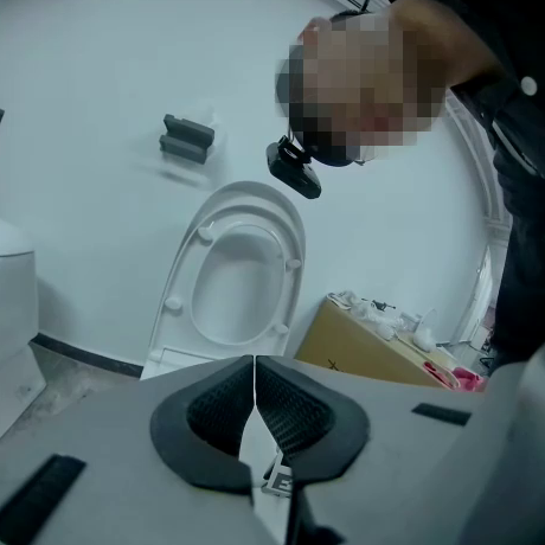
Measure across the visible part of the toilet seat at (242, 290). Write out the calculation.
Real span ≈ 35.9 cm
Endpoints: (170, 273), (295, 304)
Span in the image = √((295 - 170)² + (304 - 273)²) = 129 px
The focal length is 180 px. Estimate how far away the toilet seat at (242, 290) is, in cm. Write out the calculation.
Distance from the camera = focal length · real span / span in the image = 180 · 35.9 / 129 = 50.1 cm
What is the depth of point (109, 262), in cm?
60.4
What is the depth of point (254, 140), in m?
0.610
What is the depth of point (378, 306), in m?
0.946
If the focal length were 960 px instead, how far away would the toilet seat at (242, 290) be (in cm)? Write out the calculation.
Distance from the camera = focal length · real span / span in the image = 960 · 35.9 / 129 = 267.2 cm
